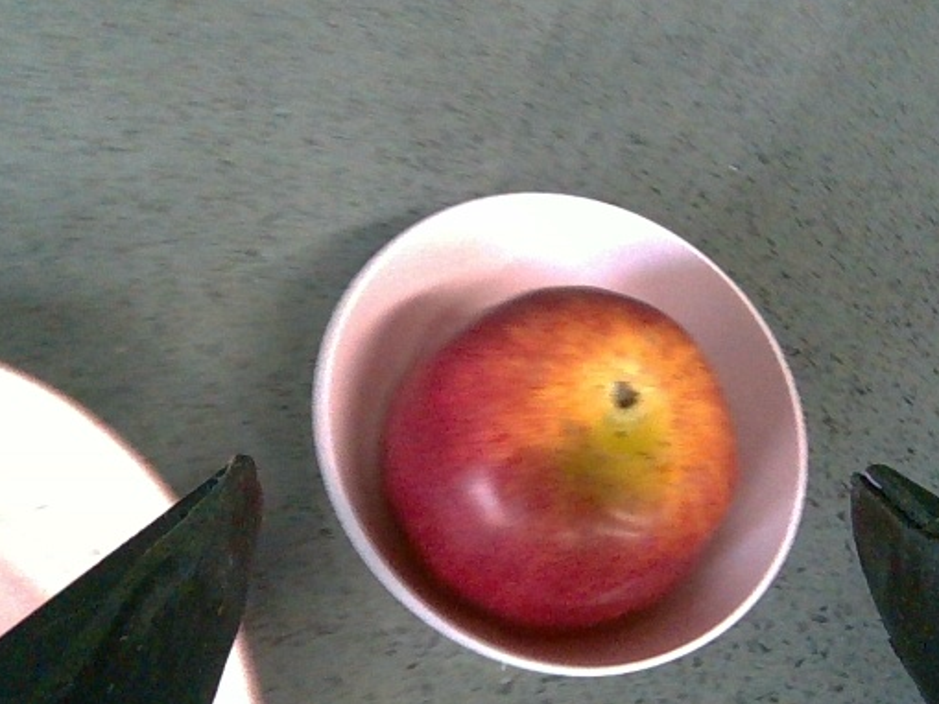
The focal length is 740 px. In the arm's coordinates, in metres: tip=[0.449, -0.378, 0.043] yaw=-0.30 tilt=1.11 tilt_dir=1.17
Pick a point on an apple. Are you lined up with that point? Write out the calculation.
Apple: pixel (558, 454)
Where the gripper would land if lowered vertically: (469, 587)
Gap right in the image: about 0.012 m
Gap up in the image: about 0.018 m
Image right, in the arm's axes = (cos(yaw), sin(yaw)) = (cos(-0.30), sin(-0.30)) = (0.955, -0.296)
Image up, in the arm's axes = (-sin(yaw), cos(yaw)) = (0.296, 0.955)
Move = gap right * image right + gap up * image up = 0.012 * (0.955, -0.296) + 0.018 * (0.296, 0.955) = (0.017, 0.014) m
Goal = tip + move = (0.449, -0.378) + (0.017, 0.014) = (0.466, -0.364) m
Length of the move = sqrt(0.017^2 + 0.014^2) = 0.022 m
Lined up (within 0.02 m)? 0.022 >= 0.02, so no
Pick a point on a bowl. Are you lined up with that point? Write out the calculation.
Bowl: pixel (401, 314)
Where the gripper would land if lowered vertically: (469, 587)
Gap right in the image: about -0.017 m
Gap up in the image: about 0.068 m
Image right, in the arm's axes = (cos(yaw), sin(yaw)) = (cos(-0.30), sin(-0.30)) = (0.955, -0.296)
Image up, in the arm's axes = (-sin(yaw), cos(yaw)) = (0.296, 0.955)
Move = gap right * image right + gap up * image up = -0.017 * (0.955, -0.296) + 0.068 * (0.296, 0.955) = (0.004, 0.070) m
Goal = tip + move = (0.449, -0.378) + (0.004, 0.070) = (0.453, -0.308) m
Length of the move = sqrt(0.004^2 + 0.070^2) = 0.070 m
Lined up (within 0.02 m)? 0.070 >= 0.02, so no
